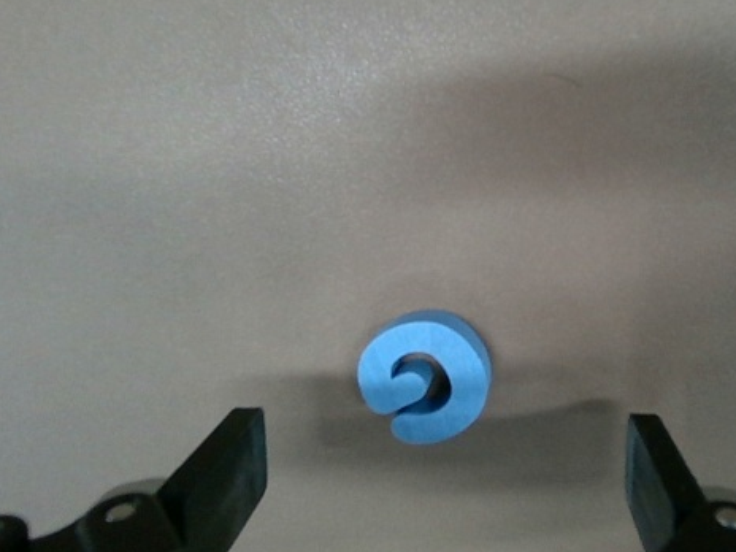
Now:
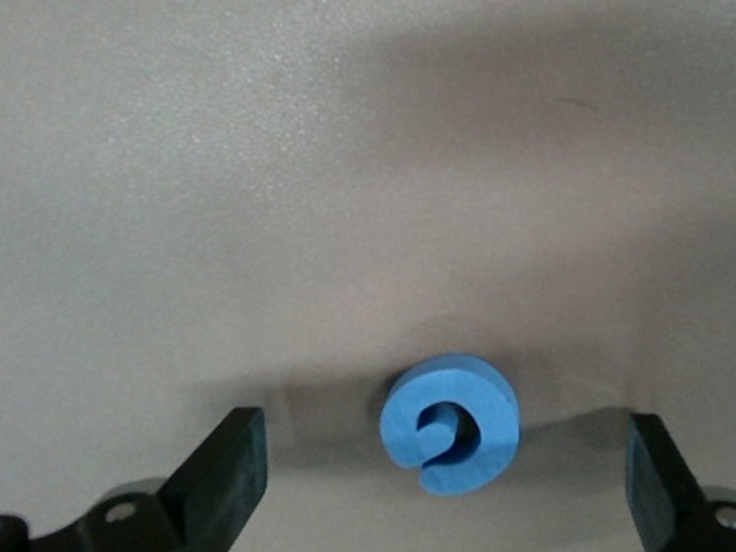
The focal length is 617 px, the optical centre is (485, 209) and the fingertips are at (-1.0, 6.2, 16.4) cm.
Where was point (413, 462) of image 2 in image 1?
[386, 409]
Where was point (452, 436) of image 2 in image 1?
[425, 387]
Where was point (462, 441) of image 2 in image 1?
[434, 396]
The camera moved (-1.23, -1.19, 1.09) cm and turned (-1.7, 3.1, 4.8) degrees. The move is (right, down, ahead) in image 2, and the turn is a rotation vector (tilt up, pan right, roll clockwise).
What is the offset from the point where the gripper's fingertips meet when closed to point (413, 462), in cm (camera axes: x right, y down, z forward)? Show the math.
Match in image 1: (386, 409)
Lens distortion: small
With the camera's turn undone = (386, 409) rotated by (1.7, -3.1, -4.8) degrees = (369, 400)
Parallax in y = 400 − 462 = -62 px
Pixels from centre = 400 − 209 = 191 px
Depth = (focal length × move down − pixels from centre × move ahead) / parallax = (617 × (-1.19) − 191 × 1.09) / (-62) = (-734.23 − 208.19) / (-62) = -942.42 / (-62) = 15.2 cm
Right of the camera = (x − centre x) × depth / focal length = (413 − 485) × 15.2 / 617 = -1.8 cm
Down from the camera = (y − centre y) × depth / focal length = (462 − 209) × 15.2 / 617 = 6.2 cm
From the fingertips = (right, down, depth) − fingertips = (-1.8, 6.2, 15.2) − (-1.0, 6.2, 16.4) = (-0.8, 0.0, -1.2) cm
Between the fingers? yes
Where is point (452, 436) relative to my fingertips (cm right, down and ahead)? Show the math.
Match in image 1: (425, 387)
Lens distortion: small
With the camera's turn undone = (425, 387) rotated by (1.7, -3.1, -4.8) degrees = (406, 374)
Parallax in y = 374 − 436 = -62 px
Pixels from centre = 374 − 209 = 165 px
Depth = (focal length × move down − pixels from centre × move ahead) / parallax = (617 × (-1.19) − 165 × 1.09) / (-62) = (-734.23 − 179.85) / (-62) = -914.08 / (-62) = 14.7 cm
Right of the camera = (x − centre x) × depth / focal length = (452 − 485) × 14.7 / 617 = -0.8 cm
Down from the camera = (y − centre y) × depth / focal length = (436 − 209) × 14.7 / 617 = 5.4 cm
From the fingertips = (right, down, depth) − fingertips = (-0.8, 5.4, 14.7) − (-1.0, 6.2, 16.4) = (0.2, -0.8, -1.7) cm
Between the fingers? yes
